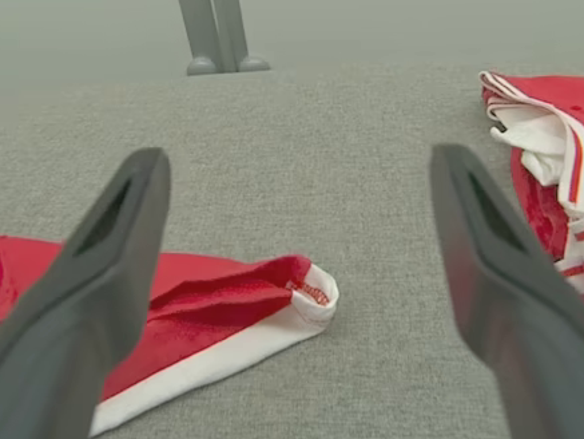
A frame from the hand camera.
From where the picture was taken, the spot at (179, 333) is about 28.5 cm away.
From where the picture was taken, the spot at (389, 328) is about 29.4 cm away.
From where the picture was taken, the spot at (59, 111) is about 48.3 cm away.
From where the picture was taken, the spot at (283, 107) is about 45.0 cm away.
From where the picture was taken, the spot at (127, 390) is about 27.7 cm away.
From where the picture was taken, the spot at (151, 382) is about 27.9 cm away.
